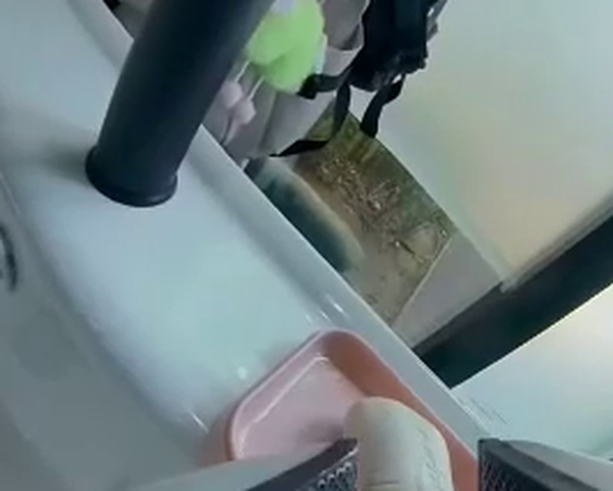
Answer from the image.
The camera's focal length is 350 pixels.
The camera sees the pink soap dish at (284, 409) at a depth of 5.0 inches.
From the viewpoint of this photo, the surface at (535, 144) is 27.7 inches away.
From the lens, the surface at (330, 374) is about 6.0 inches away.
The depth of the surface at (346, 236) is 49.5 inches.
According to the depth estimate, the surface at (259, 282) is 7.0 inches from the camera.
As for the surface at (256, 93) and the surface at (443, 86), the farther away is the surface at (443, 86).
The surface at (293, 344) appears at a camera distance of 6.3 inches.
